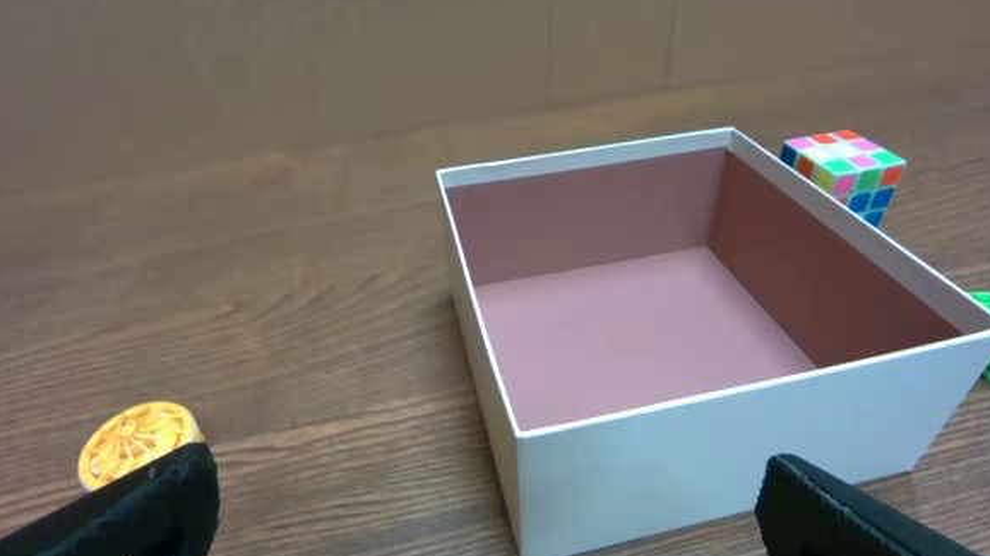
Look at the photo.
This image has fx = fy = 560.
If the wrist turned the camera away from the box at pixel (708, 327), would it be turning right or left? Left
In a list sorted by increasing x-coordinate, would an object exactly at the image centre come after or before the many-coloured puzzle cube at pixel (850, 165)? Before
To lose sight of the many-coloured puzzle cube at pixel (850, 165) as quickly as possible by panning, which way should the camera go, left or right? Left
